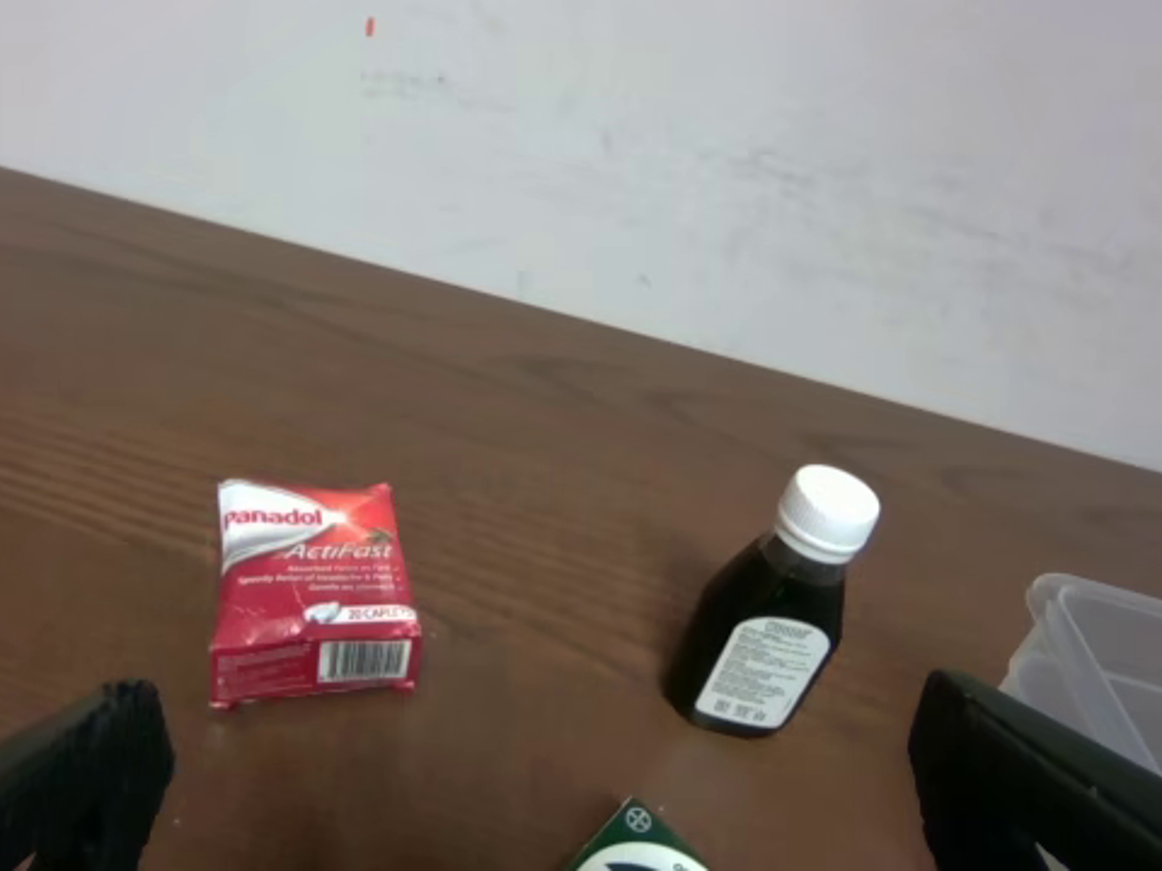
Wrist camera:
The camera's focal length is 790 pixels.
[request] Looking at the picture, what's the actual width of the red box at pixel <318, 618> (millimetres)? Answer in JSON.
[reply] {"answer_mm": 64}
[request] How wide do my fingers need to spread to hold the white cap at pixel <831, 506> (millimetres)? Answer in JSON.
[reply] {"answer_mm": 30}
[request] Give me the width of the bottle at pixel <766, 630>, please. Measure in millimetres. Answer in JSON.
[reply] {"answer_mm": 47}
